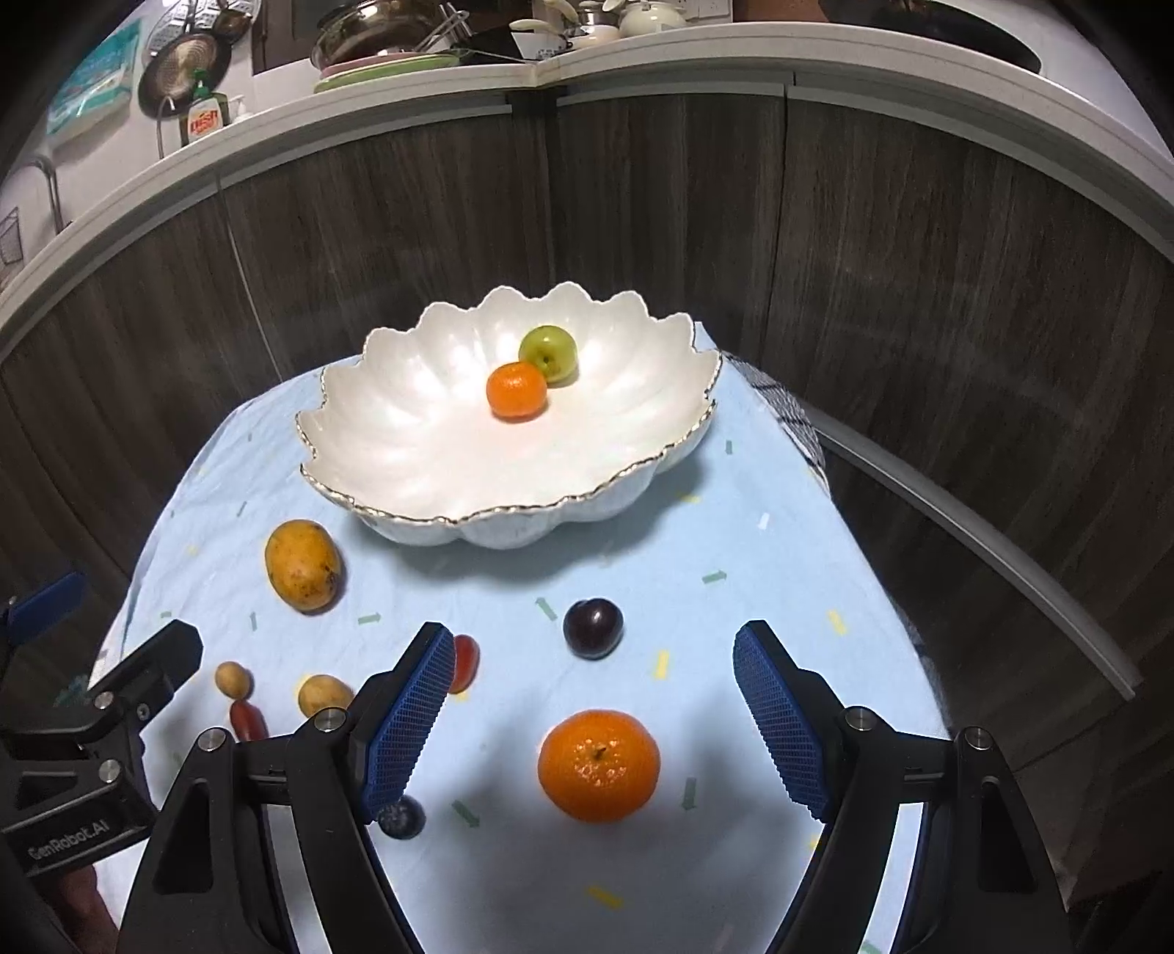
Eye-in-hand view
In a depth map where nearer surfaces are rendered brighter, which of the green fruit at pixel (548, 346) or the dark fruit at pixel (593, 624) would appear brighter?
the dark fruit

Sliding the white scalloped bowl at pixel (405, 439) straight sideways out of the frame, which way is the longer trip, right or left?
right

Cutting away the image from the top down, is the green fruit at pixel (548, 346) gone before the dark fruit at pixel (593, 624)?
yes

